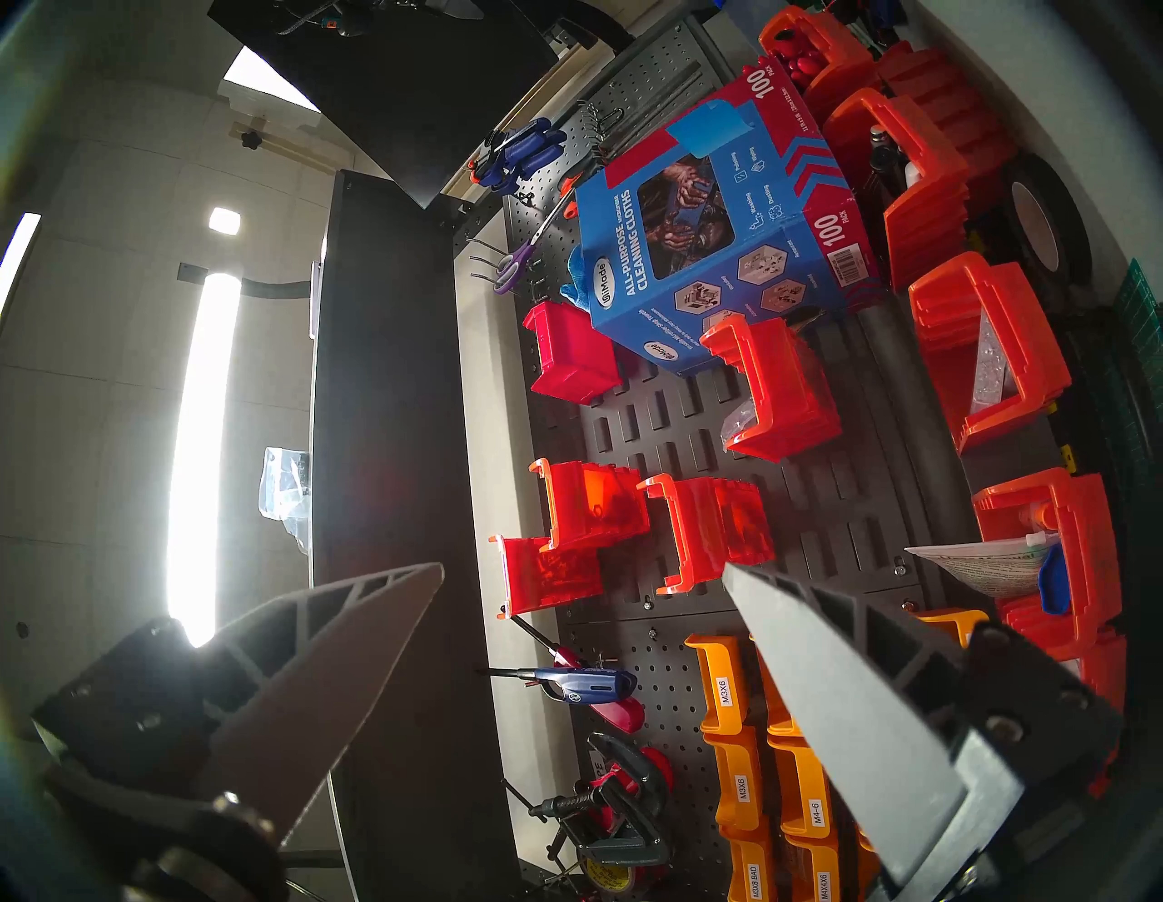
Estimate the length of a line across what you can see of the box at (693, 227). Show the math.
True size ~ 23.3 cm
Edge pixels: (585, 270), (840, 171)
Apparent size = sqrt((840 - 585)**2 + (270 - 171)**2) = 274 px
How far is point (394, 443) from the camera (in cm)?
78.2
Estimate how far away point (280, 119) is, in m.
0.940
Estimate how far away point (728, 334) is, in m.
0.378
